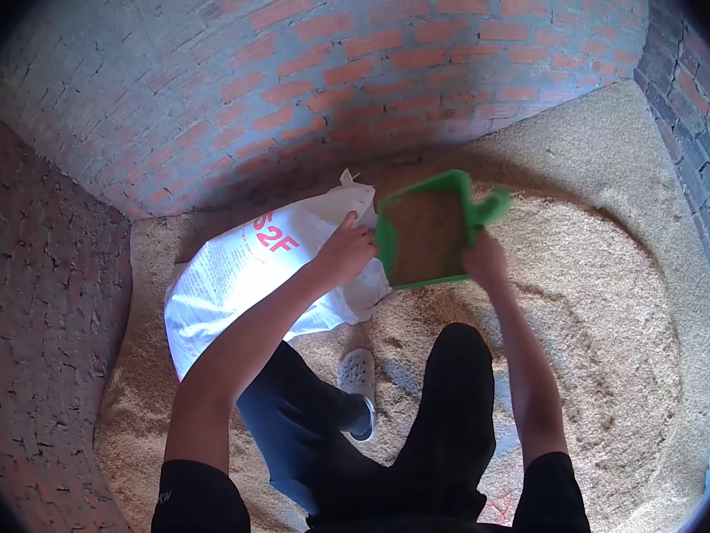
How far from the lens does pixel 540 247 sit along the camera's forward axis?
753 millimetres

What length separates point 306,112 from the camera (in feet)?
2.528

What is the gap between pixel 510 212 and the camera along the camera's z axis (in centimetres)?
77.3

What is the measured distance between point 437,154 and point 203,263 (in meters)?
0.968

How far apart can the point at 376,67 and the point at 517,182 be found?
2.089 ft

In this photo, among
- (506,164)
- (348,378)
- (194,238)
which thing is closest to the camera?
(348,378)

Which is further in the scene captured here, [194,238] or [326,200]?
[194,238]

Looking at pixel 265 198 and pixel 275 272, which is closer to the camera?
pixel 275 272

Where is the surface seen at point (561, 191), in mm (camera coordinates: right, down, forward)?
(754, -279, 754)

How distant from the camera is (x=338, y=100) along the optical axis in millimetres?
745

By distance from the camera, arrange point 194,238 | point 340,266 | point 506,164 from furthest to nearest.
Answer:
point 194,238
point 506,164
point 340,266

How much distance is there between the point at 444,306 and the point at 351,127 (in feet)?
2.251

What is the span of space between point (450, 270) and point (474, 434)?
364 mm

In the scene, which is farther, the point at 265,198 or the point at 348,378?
the point at 265,198

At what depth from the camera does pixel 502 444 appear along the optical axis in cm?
60.9

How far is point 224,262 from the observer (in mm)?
702

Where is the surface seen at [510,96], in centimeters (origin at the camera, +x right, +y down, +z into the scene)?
(55.6, -61.3, 71.7)

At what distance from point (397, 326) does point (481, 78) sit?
856 mm

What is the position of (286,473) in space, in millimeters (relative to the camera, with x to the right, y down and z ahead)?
(-110, 330, 333)

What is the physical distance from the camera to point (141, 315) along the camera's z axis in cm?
101.2

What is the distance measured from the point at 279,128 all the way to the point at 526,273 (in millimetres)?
970

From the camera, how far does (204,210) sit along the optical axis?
1.215 metres

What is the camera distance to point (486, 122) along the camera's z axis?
864 millimetres
